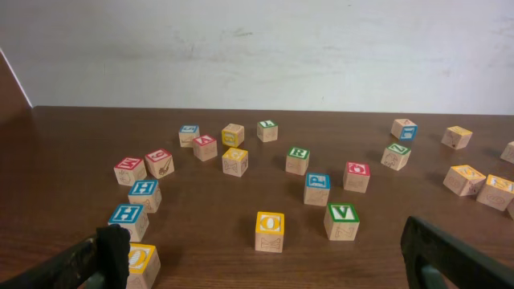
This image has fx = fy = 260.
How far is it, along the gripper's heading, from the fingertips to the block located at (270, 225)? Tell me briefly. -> Roughly 14.4 centimeters.
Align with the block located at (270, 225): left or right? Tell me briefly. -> My answer: right.
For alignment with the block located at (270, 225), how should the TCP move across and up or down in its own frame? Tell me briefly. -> The gripper should go 1.5 centimeters right and 13.0 centimeters down.
